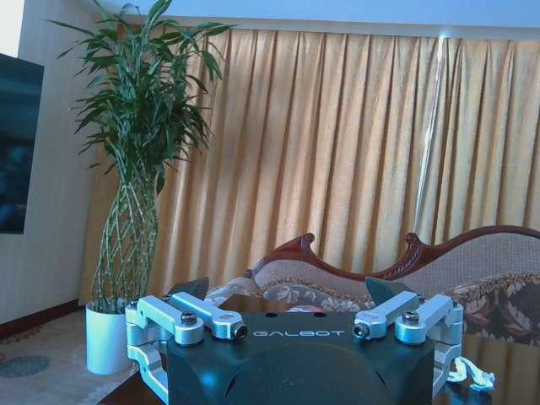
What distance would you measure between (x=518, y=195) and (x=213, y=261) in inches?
85.82

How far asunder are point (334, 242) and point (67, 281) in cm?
203.1

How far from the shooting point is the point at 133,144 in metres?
1.802

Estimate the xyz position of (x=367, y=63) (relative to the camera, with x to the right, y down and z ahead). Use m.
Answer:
(0.688, -1.028, 2.358)

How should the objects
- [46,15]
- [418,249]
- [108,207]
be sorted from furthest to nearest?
[108,207] → [46,15] → [418,249]

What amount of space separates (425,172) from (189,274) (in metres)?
1.848

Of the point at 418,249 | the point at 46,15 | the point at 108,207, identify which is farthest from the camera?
the point at 108,207

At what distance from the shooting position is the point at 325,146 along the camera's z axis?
238.0cm

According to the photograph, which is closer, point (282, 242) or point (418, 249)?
point (418, 249)

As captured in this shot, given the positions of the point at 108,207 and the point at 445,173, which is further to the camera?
the point at 108,207

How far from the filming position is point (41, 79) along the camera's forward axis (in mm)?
1822

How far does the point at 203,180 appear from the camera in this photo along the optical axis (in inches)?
98.81

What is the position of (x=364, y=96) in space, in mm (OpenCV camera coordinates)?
(669, -791, 2360)

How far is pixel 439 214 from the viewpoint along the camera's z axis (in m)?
2.262

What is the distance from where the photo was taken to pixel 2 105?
1.710 m

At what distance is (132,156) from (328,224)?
1358 millimetres

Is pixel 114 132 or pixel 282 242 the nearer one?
pixel 114 132

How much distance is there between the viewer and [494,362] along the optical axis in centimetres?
52.3

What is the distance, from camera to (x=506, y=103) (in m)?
2.234

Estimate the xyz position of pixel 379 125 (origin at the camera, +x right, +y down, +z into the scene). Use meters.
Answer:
(0.760, -0.577, 2.329)

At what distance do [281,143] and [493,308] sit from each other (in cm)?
163.1

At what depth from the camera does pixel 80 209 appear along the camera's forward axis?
2.545 meters

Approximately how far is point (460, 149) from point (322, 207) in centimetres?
102.2
